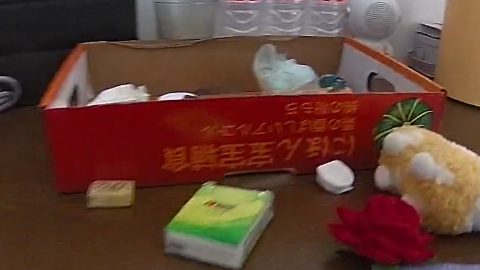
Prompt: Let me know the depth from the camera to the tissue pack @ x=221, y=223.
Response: Somewhere near 281 mm.

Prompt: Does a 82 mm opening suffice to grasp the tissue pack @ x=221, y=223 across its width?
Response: yes

